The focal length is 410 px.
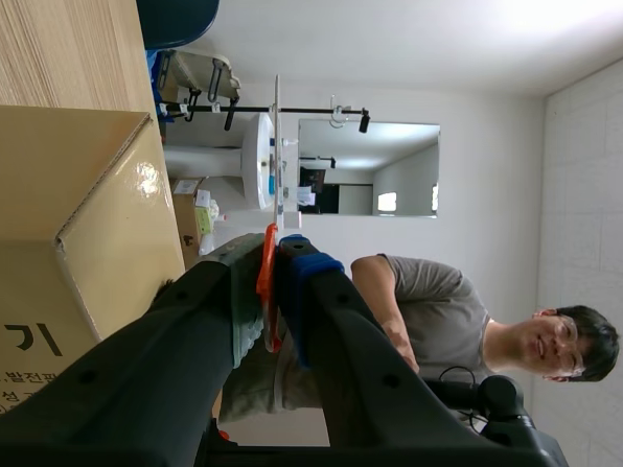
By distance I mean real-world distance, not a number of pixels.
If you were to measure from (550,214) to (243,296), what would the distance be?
8.692 ft

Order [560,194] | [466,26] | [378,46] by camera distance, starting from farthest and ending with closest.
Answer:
[560,194], [378,46], [466,26]

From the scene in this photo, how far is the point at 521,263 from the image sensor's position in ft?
8.070

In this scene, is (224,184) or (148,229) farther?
(224,184)

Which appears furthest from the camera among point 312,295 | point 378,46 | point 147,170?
point 378,46

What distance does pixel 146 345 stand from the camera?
7.0 centimetres

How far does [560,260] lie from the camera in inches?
88.98

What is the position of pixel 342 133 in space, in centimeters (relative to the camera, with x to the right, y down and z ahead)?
(19.7, -64.2, 262.2)

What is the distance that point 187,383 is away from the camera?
0.259 feet

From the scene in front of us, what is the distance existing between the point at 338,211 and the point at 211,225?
0.865 m

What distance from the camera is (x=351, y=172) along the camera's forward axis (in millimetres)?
2792

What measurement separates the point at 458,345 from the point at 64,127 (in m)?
1.052

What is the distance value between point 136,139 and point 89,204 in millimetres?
50

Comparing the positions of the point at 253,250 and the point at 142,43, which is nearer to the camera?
the point at 253,250

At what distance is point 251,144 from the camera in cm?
218.5

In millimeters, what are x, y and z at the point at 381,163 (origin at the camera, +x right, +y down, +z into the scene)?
(486, -491, 2869)

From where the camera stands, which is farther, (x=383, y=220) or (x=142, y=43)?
(x=383, y=220)

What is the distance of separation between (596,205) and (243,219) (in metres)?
1.890

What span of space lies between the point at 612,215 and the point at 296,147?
1.687 meters

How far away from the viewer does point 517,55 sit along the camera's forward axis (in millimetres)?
1933

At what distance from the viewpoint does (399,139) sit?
2.619 m

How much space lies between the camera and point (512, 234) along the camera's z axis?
96.67 inches

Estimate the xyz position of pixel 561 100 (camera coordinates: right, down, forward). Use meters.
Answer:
(1.408, -0.748, 2.272)
